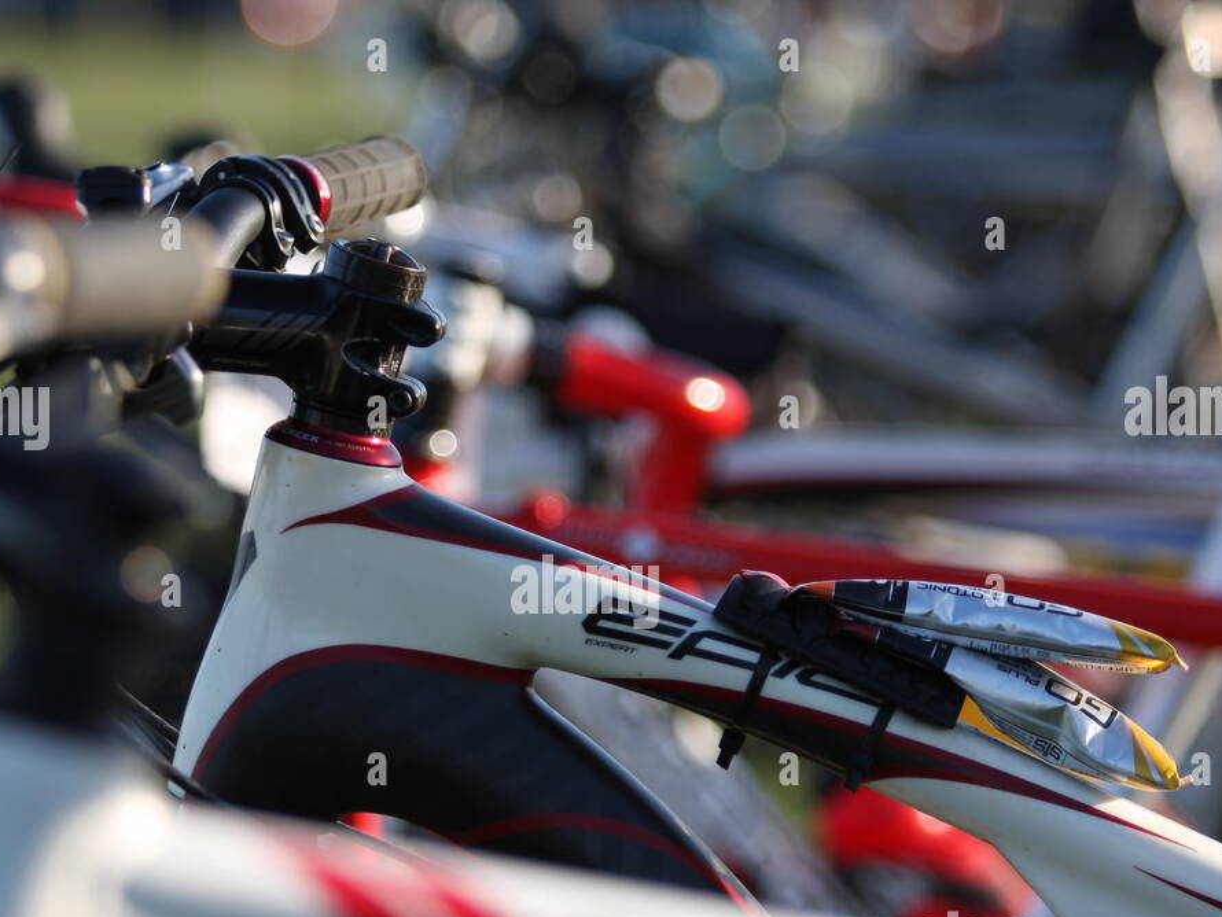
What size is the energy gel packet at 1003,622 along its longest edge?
14.5 centimetres.
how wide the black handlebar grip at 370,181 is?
3.2 centimetres.
